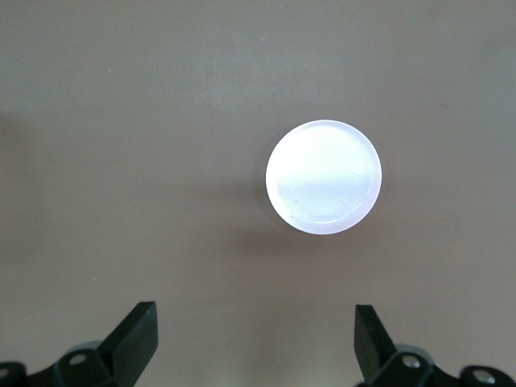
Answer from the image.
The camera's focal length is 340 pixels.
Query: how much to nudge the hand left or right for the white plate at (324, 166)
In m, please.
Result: Right by 0.086 meters
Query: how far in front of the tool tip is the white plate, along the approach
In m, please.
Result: Approximately 0.395 meters
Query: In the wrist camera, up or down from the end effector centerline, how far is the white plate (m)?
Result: Up by 0.051 meters
